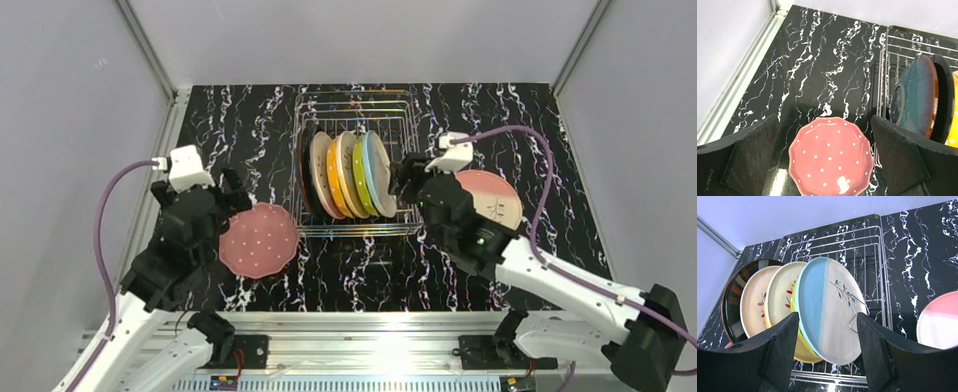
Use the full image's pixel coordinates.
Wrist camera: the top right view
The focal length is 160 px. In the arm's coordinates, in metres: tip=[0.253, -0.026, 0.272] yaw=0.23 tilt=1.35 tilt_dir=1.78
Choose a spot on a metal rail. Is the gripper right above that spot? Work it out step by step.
Metal rail: at (750, 69)
Where the gripper would land: (817, 157)
Gap right in the image ~ -0.218 m
Gap up in the image ~ 0.257 m
Image right, in the arm's axes = (cos(yaw), sin(yaw)) = (cos(0.23), sin(0.23)) = (0.974, 0.228)
Image up, in the arm's axes = (-sin(yaw), cos(yaw)) = (-0.228, 0.974)
Move = gap right * image right + gap up * image up = -0.218 * (0.974, 0.228) + 0.257 * (-0.228, 0.974) = (-0.271, 0.201) m
New position = tip + move = (0.253, -0.026) + (-0.271, 0.201) = (-0.018, 0.175) m
Length of the move = sqrt((-0.271)**2 + 0.201**2) = 0.337 m
Lined up (within 0.02 m)? 0.337 >= 0.02, so no
